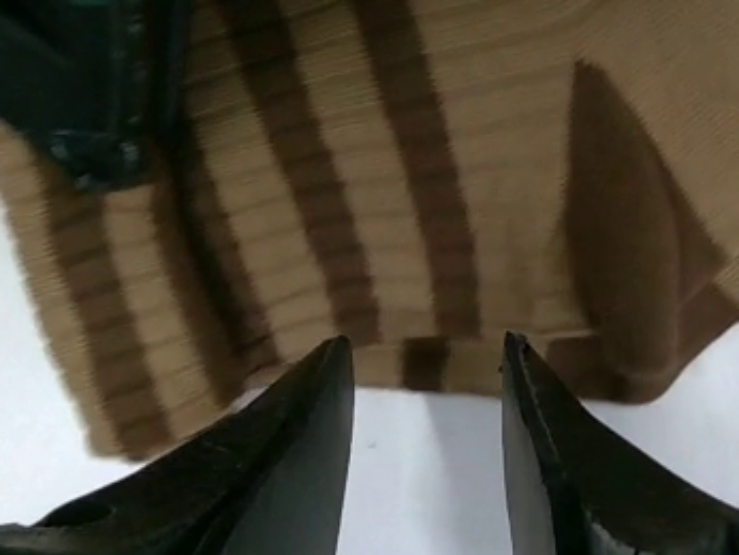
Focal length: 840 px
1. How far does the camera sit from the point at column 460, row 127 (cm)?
15.2 cm
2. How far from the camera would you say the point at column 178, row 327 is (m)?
0.163 m
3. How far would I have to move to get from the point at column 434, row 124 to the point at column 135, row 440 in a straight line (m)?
0.081 m
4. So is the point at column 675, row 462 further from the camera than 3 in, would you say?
yes
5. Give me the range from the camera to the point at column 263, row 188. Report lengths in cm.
16.6 cm
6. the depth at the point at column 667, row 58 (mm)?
142 mm
